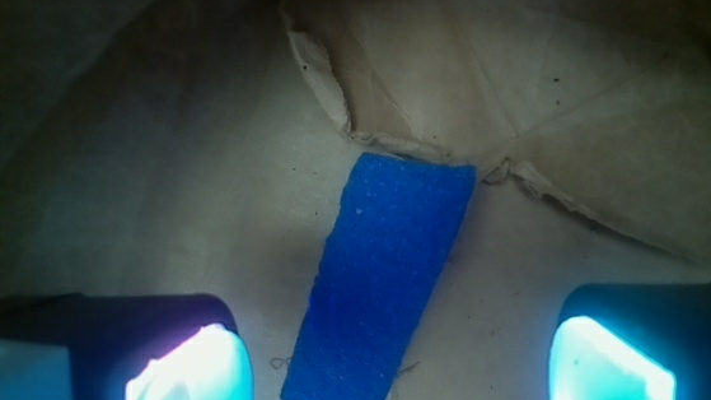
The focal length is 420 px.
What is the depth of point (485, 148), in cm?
11.9
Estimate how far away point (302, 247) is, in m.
0.12
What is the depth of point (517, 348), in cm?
11.9
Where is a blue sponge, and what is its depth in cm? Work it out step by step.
Pixel: (388, 246)
Endpoints: (319, 268), (425, 305)
Apparent span = √((425 − 319)² + (305 − 268)²) = 112 px
True span ≈ 2.7 cm
Depth = focal length × true span / apparent span = 420 × 2.7 / 112 = 10.1 cm
